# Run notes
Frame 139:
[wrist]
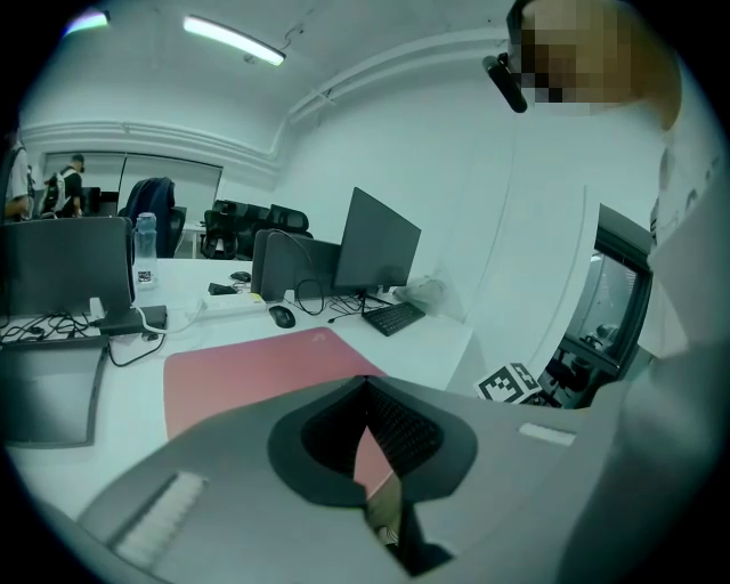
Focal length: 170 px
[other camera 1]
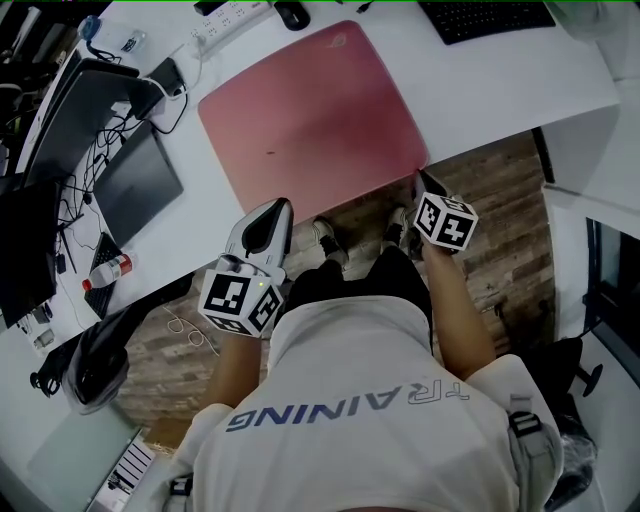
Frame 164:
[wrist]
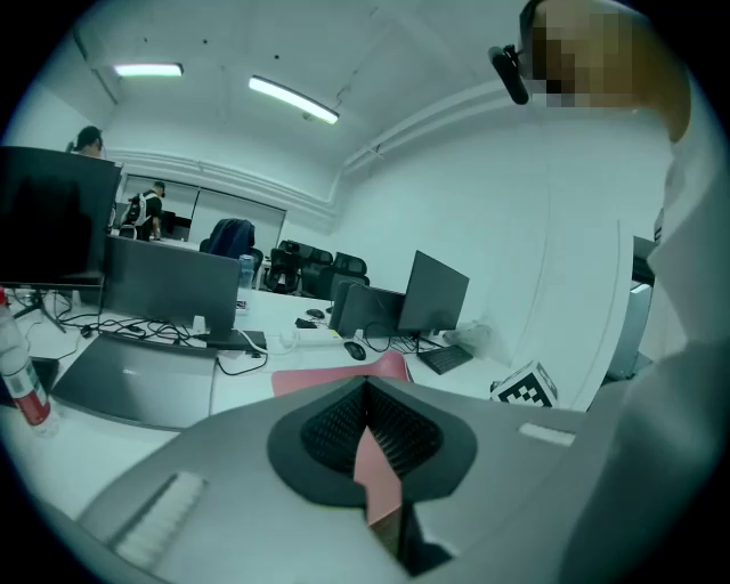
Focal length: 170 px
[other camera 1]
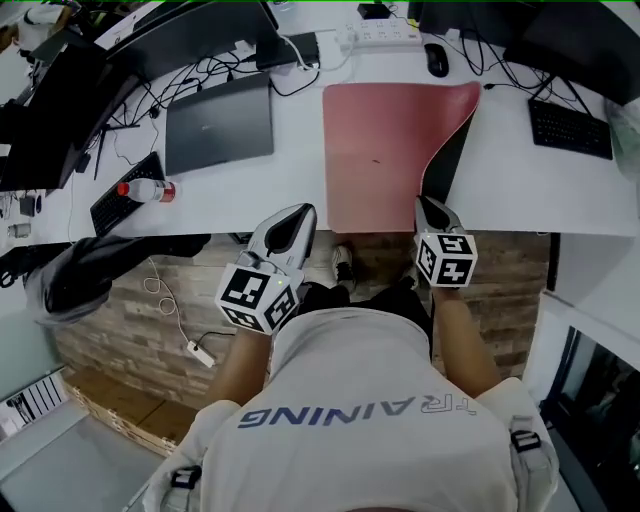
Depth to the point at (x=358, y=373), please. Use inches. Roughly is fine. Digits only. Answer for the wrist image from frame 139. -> 15
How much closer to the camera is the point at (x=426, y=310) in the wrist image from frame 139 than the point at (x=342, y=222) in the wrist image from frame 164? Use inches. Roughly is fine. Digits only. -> 90
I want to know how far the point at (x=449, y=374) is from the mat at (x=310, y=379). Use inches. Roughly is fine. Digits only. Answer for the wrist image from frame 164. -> 23
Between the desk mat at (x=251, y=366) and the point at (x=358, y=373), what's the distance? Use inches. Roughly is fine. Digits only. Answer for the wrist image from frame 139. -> 10
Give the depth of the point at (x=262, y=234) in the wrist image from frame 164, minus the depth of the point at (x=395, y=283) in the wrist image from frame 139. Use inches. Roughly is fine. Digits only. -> 83
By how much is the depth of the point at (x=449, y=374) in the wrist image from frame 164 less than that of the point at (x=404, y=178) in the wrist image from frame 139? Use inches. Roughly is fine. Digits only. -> 24
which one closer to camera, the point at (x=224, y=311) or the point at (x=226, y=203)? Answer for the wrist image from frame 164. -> point at (x=224, y=311)
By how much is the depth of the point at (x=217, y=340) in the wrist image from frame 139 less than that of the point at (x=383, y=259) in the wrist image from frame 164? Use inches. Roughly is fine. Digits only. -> 71
